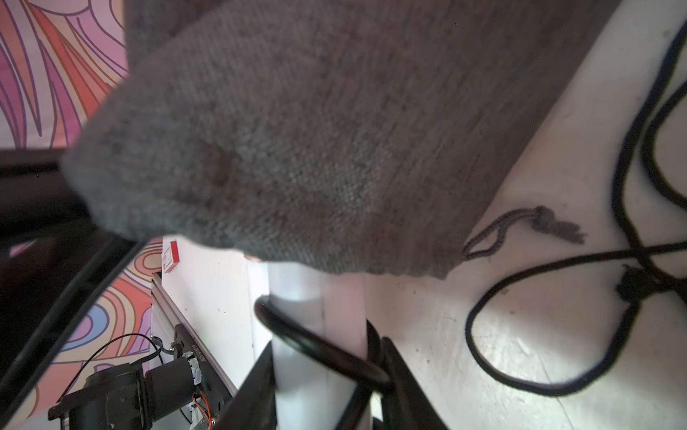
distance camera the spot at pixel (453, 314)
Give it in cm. Approximately 13.9 cm.
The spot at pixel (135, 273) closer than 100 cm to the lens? Yes.
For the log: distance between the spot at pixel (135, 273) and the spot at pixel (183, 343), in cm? Approximately 24.8 cm.
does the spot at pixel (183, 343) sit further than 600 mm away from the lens No.
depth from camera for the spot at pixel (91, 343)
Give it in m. Approximately 0.511 m.
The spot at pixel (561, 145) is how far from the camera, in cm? Approximately 10.8 cm.
